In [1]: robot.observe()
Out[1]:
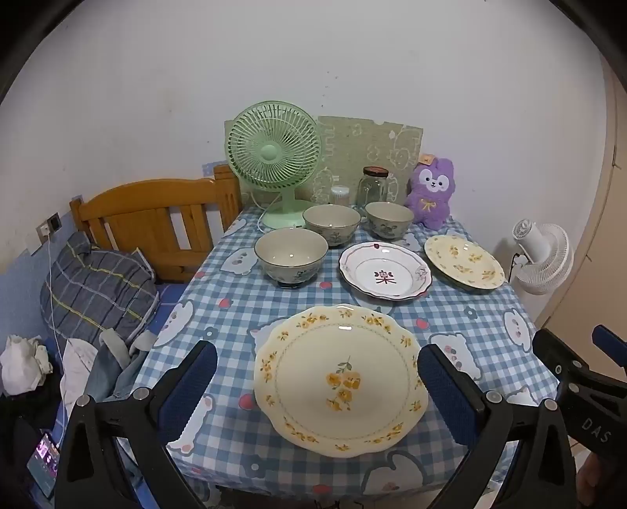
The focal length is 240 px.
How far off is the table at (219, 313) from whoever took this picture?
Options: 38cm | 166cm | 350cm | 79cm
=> 38cm
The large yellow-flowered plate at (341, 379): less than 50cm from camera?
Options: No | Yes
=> Yes
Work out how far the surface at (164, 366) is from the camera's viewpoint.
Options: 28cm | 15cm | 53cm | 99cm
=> 28cm
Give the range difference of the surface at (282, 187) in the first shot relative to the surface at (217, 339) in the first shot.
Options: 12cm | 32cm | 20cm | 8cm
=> 20cm
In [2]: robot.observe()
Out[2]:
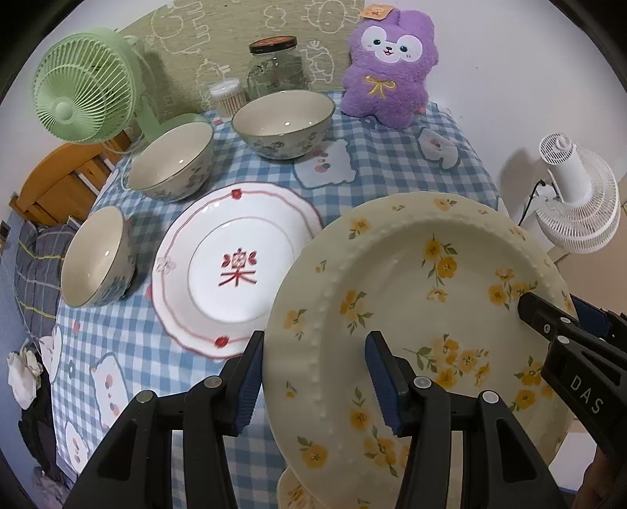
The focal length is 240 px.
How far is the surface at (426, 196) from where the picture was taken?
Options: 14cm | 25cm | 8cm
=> 14cm
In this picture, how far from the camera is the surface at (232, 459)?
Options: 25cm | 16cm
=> 16cm
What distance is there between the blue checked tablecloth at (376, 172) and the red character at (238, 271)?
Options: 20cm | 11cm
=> 20cm
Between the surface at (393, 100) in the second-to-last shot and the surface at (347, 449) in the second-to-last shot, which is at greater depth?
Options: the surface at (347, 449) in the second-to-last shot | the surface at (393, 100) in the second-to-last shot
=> the surface at (393, 100) in the second-to-last shot
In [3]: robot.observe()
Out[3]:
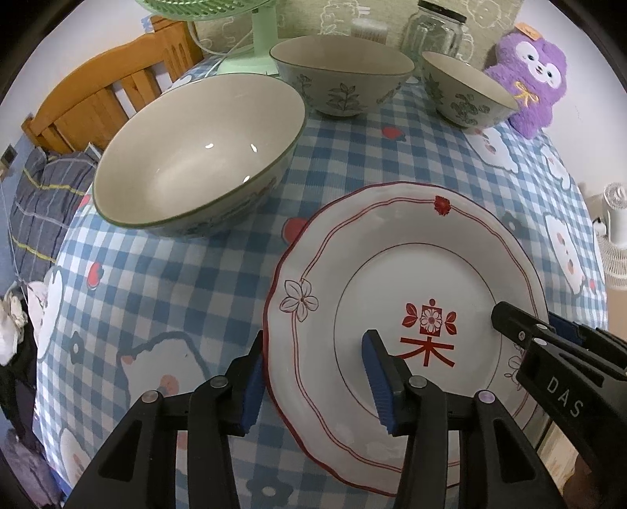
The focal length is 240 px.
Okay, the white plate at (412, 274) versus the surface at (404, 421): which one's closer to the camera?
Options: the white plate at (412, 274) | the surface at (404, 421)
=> the surface at (404, 421)
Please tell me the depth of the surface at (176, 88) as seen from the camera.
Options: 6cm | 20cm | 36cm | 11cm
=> 11cm
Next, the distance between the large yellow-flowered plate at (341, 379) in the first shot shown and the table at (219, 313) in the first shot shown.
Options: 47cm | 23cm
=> 23cm
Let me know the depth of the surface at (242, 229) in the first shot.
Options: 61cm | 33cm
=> 61cm
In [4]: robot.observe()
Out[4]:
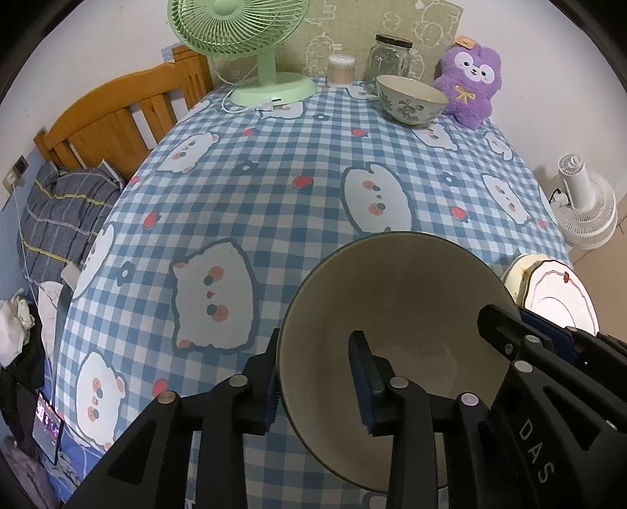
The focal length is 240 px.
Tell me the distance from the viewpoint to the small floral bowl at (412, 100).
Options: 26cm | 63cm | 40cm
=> 26cm
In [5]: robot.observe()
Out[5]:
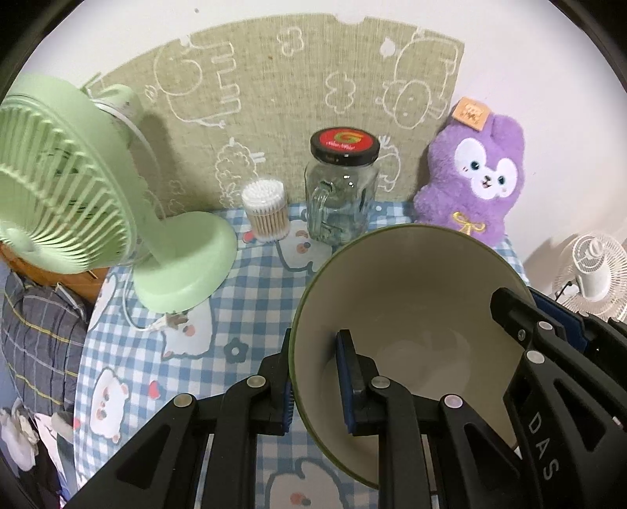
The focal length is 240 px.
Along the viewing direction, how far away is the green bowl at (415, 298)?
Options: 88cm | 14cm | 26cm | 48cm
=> 14cm
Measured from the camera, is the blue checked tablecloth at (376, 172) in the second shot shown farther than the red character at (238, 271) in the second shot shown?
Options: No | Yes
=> Yes
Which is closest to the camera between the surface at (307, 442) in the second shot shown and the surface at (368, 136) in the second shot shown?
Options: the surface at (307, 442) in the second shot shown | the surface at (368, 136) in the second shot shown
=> the surface at (307, 442) in the second shot shown
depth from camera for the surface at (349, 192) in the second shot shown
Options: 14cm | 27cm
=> 27cm
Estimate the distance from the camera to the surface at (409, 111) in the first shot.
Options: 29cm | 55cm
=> 55cm
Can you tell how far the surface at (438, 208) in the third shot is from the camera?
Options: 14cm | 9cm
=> 14cm
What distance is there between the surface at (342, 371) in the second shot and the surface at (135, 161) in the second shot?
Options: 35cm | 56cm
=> 35cm
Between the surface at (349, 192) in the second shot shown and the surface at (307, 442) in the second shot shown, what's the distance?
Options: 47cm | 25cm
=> 25cm
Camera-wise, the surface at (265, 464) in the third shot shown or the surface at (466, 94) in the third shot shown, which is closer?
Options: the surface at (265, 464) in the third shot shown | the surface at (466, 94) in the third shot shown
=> the surface at (265, 464) in the third shot shown
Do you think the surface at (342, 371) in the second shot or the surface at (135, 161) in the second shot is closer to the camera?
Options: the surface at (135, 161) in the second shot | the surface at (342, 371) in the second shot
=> the surface at (342, 371) in the second shot
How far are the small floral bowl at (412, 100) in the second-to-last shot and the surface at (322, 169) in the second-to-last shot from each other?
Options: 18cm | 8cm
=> 18cm
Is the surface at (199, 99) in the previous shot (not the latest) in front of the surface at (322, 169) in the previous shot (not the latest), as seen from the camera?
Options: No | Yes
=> No
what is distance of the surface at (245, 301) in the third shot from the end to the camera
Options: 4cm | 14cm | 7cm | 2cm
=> 14cm
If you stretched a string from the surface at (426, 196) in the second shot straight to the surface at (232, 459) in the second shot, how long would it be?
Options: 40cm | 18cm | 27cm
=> 27cm
